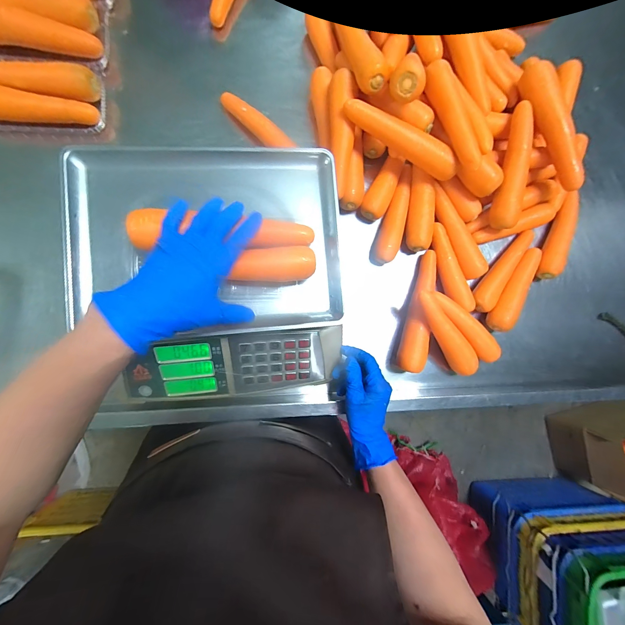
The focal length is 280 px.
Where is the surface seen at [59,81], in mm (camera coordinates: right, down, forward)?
(-402, -368, 443)

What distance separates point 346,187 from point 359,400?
344 mm

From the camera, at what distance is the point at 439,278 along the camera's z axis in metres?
0.51

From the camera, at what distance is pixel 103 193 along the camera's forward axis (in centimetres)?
35.4

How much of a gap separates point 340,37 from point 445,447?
1591 millimetres

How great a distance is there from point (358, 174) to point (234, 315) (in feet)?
1.14

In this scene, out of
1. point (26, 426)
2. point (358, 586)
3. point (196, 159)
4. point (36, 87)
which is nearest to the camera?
point (358, 586)

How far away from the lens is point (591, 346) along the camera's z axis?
588 mm

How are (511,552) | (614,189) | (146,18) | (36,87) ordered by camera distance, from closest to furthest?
(36,87) < (146,18) < (614,189) < (511,552)

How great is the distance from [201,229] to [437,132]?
0.43m

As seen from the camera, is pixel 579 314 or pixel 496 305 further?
pixel 579 314

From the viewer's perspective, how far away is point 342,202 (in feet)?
1.57

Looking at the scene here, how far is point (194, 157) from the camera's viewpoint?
38.5cm

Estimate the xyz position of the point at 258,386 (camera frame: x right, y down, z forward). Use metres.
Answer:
(-0.085, 0.116, 0.437)

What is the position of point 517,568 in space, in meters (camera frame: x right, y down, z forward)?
(0.814, 1.020, 1.107)

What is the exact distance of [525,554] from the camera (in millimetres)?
1067

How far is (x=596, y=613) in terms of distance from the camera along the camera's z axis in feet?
2.86

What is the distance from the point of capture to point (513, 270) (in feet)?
1.72

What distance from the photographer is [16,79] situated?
43.5cm

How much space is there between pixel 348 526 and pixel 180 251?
27.8cm

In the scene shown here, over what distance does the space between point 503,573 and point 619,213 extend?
1.43 metres

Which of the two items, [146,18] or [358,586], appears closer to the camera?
[358,586]

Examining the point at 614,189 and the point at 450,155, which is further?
the point at 614,189
